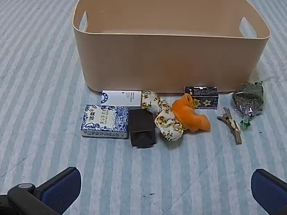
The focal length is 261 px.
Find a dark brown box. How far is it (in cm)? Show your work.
Location: (142, 129)
Opposite edges: (139, 108), (143, 148)
Size in pixels = sqrt((143 - 139)**2 + (148 - 108)**2) = 40 px
True size ~ 5.2 cm
Depth = focal length * true size / size in pixels = 261 * 5.2 / 40 = 33.9 cm
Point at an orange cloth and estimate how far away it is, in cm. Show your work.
Location: (190, 117)
Opposite edges: (178, 99), (201, 131)
Size in pixels = sqrt((201 - 178)**2 + (131 - 99)**2) = 39 px
True size ~ 5.4 cm
Depth = focal length * true size / size in pixels = 261 * 5.4 / 39 = 36.1 cm
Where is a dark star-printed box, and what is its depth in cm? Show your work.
Location: (201, 97)
Opposite edges: (201, 86), (201, 109)
Size in pixels = 109 - 86 = 23 px
True size ~ 3.4 cm
Depth = focal length * true size / size in pixels = 261 * 3.4 / 23 = 38.6 cm
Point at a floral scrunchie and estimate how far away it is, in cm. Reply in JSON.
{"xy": [167, 117], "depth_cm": 32.8}
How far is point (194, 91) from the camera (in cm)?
38.5
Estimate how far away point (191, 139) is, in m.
0.353
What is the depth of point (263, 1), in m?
0.692
